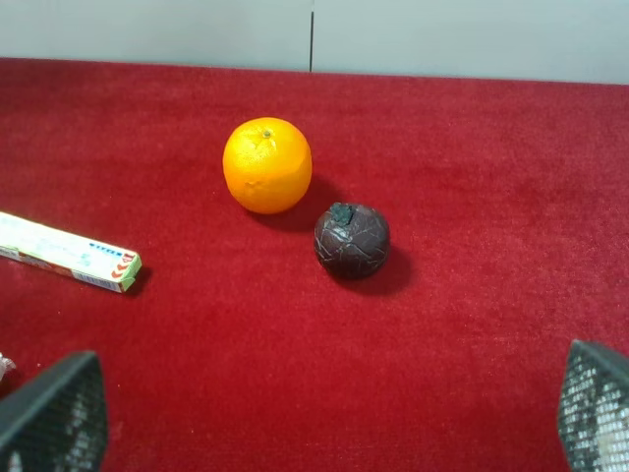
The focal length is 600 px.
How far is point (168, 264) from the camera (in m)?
0.473
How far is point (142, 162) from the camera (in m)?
0.549
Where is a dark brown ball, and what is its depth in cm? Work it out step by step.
Location: (352, 243)
Edge pixels: (314, 240), (389, 240)
Apparent size = 389 - 314 = 75 px
Physical size ≈ 5.6 cm
Distance from the camera = focal length × physical size / apparent size = 600 × 5.6 / 75 = 44.8 cm
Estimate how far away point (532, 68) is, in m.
0.675
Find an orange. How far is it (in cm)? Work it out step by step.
Location: (267, 159)
Edge pixels: (267, 117), (267, 213)
Apparent size = 213 - 117 = 96 px
Physical size ≈ 7.8 cm
Distance from the camera = focal length × physical size / apparent size = 600 × 7.8 / 96 = 48.8 cm
